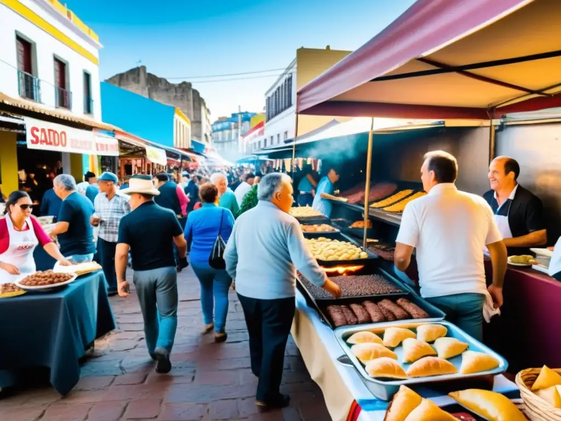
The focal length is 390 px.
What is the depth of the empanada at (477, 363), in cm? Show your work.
Endpoints: (462, 358), (499, 364)
True size ≈ 18.2 cm
Size in the image = √((499 − 462)² + (364 − 358)²) = 37 px
Depth = focal length × true size ÷ size in the image = 390 × 18.2 ÷ 37 = 191.8 cm
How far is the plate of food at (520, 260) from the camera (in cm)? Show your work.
Endpoints: (507, 262), (537, 262)
True size ≈ 25.4 cm
Size in the image = 537 − 507 = 30 px
Depth = focal length × true size ÷ size in the image = 390 × 25.4 ÷ 30 = 330.2 cm
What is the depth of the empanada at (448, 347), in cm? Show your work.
Endpoints: (433, 346), (468, 346)
True size ≈ 18.7 cm
Size in the image = 468 − 433 = 35 px
Depth = focal length × true size ÷ size in the image = 390 × 18.7 ÷ 35 = 208.4 cm
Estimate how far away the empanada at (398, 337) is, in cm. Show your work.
Endpoints: (383, 337), (416, 337)
True size ≈ 19.0 cm
Size in the image = 416 − 383 = 33 px
Depth = focal length × true size ÷ size in the image = 390 × 19.0 ÷ 33 = 224.5 cm
